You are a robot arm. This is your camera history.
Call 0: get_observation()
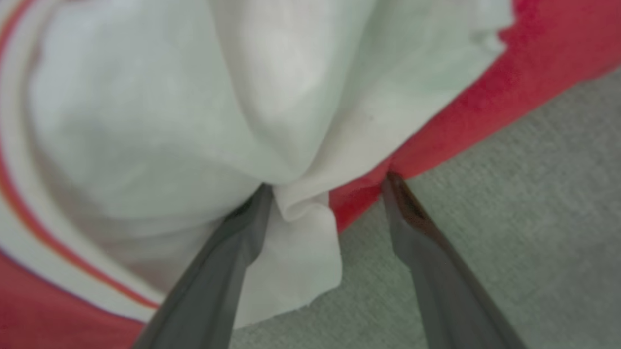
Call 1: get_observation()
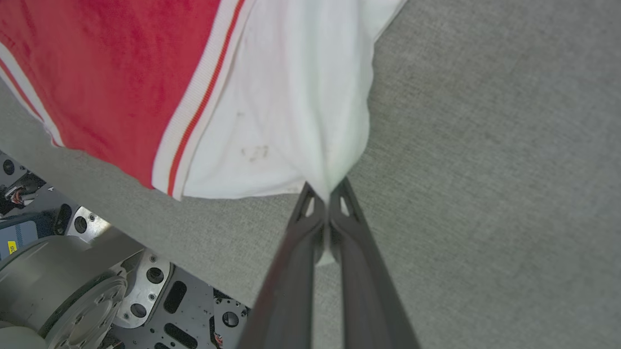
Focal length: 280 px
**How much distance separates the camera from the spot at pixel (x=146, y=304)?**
45.2 cm

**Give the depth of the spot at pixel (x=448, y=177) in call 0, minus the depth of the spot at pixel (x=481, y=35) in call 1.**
-3.5 cm

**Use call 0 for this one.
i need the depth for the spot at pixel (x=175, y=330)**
5.9 cm

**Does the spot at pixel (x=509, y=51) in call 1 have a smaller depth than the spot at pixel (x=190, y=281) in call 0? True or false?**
false

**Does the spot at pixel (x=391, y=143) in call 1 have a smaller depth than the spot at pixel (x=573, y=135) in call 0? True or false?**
false

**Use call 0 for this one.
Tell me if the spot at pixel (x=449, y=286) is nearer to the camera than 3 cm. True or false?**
false

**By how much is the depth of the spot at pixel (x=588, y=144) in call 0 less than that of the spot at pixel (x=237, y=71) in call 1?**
5.6 cm

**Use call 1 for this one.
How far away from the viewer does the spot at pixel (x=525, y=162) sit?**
13.0 cm

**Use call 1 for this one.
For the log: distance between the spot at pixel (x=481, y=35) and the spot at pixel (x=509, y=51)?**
1.5 cm

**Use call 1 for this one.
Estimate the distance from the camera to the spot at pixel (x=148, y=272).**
44.9 cm

